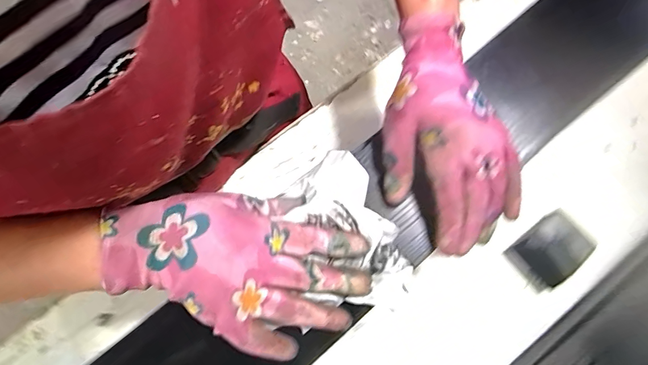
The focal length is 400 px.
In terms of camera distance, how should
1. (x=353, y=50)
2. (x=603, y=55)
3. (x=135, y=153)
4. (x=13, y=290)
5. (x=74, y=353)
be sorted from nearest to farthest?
1. (x=135, y=153)
2. (x=13, y=290)
3. (x=74, y=353)
4. (x=603, y=55)
5. (x=353, y=50)

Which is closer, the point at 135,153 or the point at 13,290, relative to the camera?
the point at 135,153

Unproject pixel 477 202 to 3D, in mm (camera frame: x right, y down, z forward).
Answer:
(113, 15, 294)

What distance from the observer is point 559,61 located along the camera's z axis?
68.8 cm

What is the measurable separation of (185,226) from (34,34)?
0.14m

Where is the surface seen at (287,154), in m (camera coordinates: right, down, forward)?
(-0.042, -0.032, 0.463)

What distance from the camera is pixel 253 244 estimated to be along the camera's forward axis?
10.38 inches

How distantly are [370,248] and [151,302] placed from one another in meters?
0.27

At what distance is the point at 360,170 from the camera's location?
12.35 inches

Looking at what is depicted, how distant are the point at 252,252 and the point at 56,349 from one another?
31.0 centimetres

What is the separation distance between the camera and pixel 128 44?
7.74 inches

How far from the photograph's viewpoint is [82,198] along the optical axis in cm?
22.2

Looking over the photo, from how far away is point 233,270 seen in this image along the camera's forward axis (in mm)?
260

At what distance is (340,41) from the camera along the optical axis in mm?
1468

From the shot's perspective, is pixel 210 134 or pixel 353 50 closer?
pixel 210 134

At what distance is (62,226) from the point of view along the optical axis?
0.852ft

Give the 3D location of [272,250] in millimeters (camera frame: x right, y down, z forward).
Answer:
(-35, 46, 269)

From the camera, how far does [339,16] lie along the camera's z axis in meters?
1.50

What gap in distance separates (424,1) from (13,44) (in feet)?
0.88

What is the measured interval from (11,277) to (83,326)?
202 millimetres

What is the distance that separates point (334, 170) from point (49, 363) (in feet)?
1.21

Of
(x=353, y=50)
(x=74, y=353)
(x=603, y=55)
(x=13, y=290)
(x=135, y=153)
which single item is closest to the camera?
(x=135, y=153)

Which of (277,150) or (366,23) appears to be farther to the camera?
(366,23)
